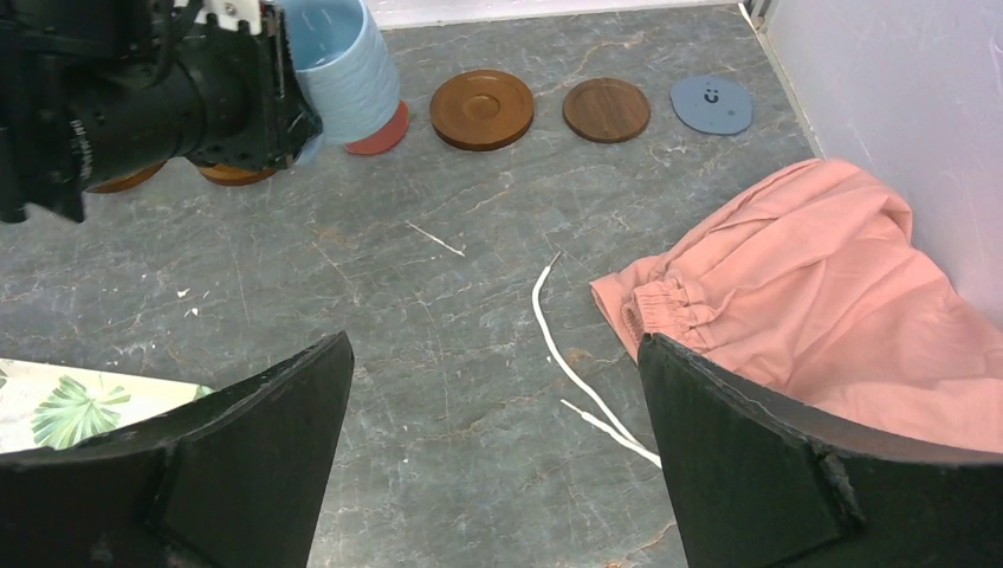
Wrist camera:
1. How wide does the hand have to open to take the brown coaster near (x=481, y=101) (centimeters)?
10.7 cm
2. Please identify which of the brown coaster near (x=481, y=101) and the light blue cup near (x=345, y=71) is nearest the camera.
The light blue cup
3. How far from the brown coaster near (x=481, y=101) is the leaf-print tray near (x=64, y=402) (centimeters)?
45.9 cm
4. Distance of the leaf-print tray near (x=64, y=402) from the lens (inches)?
15.9 in
